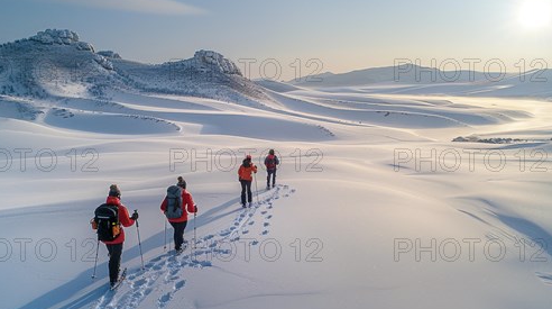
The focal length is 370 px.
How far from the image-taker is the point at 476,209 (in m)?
10.1

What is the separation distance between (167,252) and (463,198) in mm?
8775

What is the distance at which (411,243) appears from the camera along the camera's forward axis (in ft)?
24.5

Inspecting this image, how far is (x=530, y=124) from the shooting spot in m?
54.0

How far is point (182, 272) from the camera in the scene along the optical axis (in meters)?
6.28

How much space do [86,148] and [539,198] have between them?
22.2 meters

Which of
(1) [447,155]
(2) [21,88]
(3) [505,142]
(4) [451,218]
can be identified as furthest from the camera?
(2) [21,88]

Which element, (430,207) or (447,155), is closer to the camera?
(430,207)

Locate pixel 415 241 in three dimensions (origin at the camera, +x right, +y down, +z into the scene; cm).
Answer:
(284, 176, 758)

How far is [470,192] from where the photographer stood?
11.8 metres

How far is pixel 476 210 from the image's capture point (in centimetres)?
1004

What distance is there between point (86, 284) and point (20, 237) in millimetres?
2586

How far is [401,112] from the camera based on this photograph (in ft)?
188

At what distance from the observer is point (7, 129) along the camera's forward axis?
28.4 m

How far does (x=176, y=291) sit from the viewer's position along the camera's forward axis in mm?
5714

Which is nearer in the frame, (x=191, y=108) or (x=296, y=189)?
(x=296, y=189)

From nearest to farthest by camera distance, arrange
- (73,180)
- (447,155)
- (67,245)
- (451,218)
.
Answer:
(67,245), (451,218), (73,180), (447,155)

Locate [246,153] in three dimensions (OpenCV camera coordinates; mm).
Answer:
(-1671, -63, 21094)

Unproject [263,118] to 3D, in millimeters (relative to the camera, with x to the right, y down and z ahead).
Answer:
(-1355, -3791, 39520)

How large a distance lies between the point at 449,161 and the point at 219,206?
43.8 ft

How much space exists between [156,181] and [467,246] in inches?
384

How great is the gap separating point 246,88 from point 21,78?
109 ft

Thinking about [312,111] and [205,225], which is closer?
[205,225]
